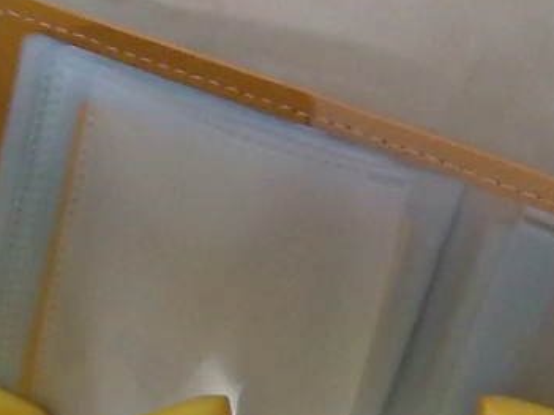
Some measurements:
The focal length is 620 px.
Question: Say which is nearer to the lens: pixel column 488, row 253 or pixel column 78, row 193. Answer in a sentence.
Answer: Pixel column 488, row 253 is the nearer one.

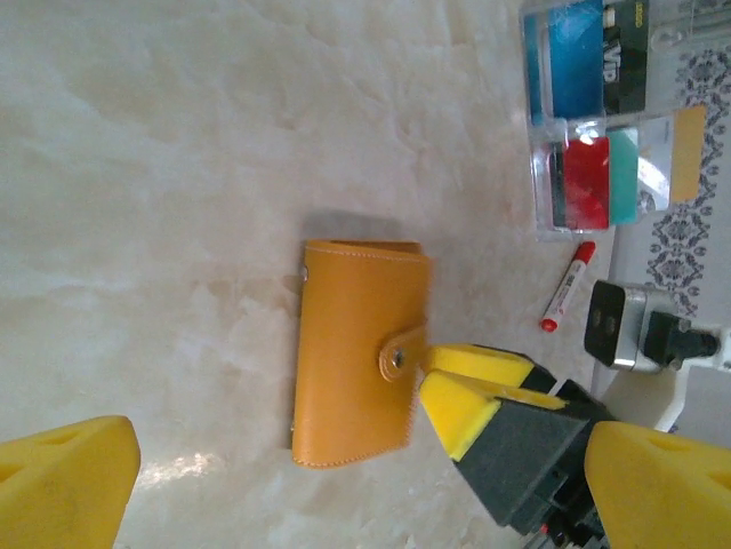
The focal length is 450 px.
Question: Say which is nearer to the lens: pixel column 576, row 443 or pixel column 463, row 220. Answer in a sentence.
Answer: Pixel column 576, row 443 is the nearer one.

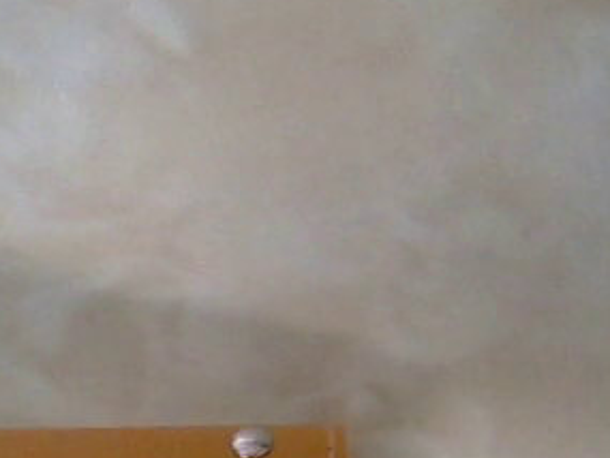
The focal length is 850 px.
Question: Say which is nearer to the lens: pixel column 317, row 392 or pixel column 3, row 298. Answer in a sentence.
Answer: Pixel column 317, row 392 is the nearer one.

